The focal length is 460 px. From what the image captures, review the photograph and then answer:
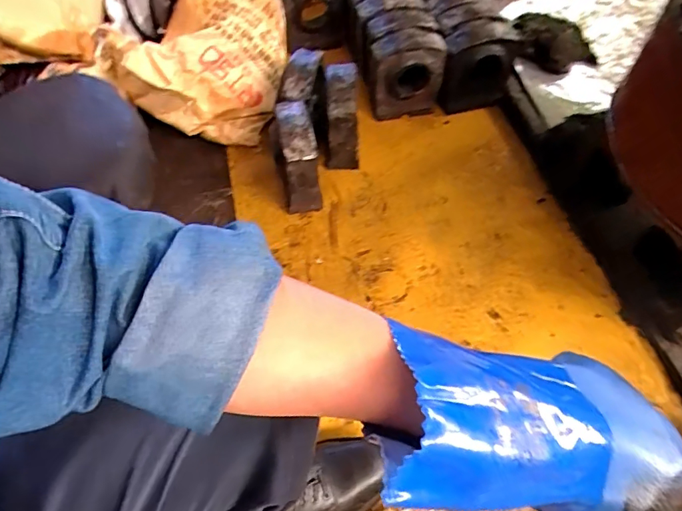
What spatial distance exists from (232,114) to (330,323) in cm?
87.9

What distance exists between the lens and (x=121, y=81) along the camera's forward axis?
1026 mm

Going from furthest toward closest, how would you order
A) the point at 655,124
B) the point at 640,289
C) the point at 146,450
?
the point at 640,289 → the point at 655,124 → the point at 146,450

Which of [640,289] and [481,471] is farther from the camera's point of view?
[640,289]

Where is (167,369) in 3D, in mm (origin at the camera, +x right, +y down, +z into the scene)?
(-86, 56, 226)

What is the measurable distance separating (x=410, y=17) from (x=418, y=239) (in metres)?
0.449

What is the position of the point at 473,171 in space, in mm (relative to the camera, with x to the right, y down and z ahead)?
(278, -175, 959)

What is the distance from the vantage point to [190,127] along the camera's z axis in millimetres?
1031

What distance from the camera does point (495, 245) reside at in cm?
86.3

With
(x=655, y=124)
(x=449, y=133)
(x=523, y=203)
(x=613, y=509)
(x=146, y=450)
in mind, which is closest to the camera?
(x=613, y=509)

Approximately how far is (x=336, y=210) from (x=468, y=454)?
0.749 metres

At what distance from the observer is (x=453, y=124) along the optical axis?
1.021m

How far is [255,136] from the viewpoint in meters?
1.037

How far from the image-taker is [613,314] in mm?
784

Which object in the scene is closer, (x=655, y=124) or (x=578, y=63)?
(x=655, y=124)

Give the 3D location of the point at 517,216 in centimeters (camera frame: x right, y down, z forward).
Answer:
(34.4, -7.6, 89.1)

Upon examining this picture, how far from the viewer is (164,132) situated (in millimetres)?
1036

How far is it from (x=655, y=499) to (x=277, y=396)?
0.200 m

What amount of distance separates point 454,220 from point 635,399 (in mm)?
660

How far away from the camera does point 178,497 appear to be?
0.979 ft

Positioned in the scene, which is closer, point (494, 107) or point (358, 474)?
point (358, 474)

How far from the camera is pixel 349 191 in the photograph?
96.3 cm

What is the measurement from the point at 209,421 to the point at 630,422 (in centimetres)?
22.4
